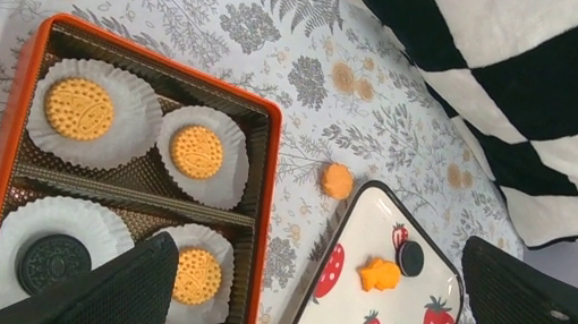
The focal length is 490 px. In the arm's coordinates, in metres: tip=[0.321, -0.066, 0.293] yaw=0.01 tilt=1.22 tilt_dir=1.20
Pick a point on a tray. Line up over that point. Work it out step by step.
Tray: at (30, 175)
Spot straight below the gripper: (52, 258)
Gap right in the picture ≈ -0.026 m
Gap up in the picture ≈ 0.051 m
Picture right, in the arm's axes = (cos(yaw), sin(yaw)) = (cos(0.01), sin(0.01)) = (1.000, 0.010)
Picture up, in the arm's axes = (-sin(yaw), cos(yaw)) = (-0.010, 1.000)
Move = gap right × picture right + gap up × picture up = -0.026 × (1.000, 0.010) + 0.051 × (-0.010, 1.000) = (-0.027, 0.051) m
Goal = tip + move = (0.321, -0.066) + (-0.027, 0.051) = (0.294, -0.015) m
Distance to move = √((-0.027)² + 0.051²) = 0.058 m
Already lined up (within 0.02 m)? 0.058 ≥ 0.02, so no
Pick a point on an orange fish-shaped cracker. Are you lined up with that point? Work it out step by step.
Orange fish-shaped cracker: at (380, 273)
Spot straight below the gripper: (52, 258)
Gap right in the picture ≈ 0.353 m
Gap up in the picture ≈ -0.010 m
Picture right, in the arm's axes = (cos(yaw), sin(yaw)) = (cos(0.01), sin(0.01)) = (1.000, 0.010)
Picture up, in the arm's axes = (-sin(yaw), cos(yaw)) = (-0.010, 1.000)
Move = gap right × picture right + gap up × picture up = 0.353 × (1.000, 0.010) + (-0.010) × (-0.010, 1.000) = (0.353, -0.006) m
Goal = tip + move = (0.321, -0.066) + (0.353, -0.006) = (0.674, -0.072) m
Distance to move = √(0.353² + (-0.006)²) = 0.353 m
Lined up (within 0.02 m)? 0.353 ≥ 0.02, so no
